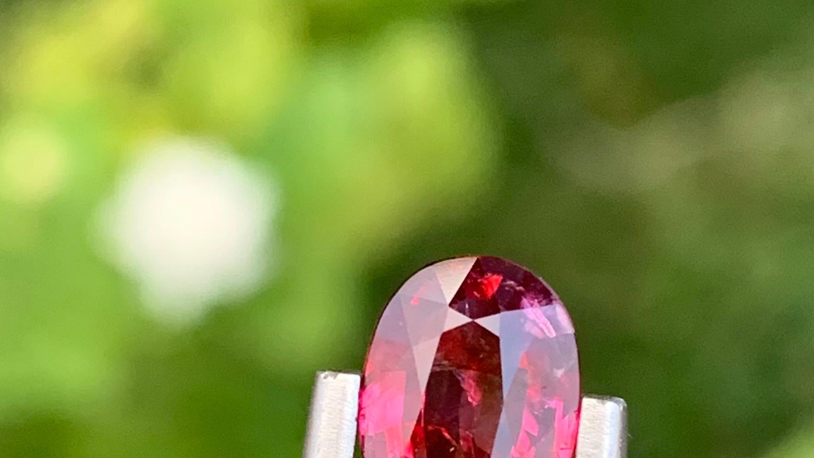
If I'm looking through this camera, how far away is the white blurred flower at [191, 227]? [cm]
33.6

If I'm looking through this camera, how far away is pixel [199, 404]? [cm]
38.0

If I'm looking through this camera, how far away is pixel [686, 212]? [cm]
40.7

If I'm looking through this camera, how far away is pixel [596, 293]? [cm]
43.0

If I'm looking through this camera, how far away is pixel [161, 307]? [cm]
34.1

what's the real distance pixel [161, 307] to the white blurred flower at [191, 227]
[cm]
1.4

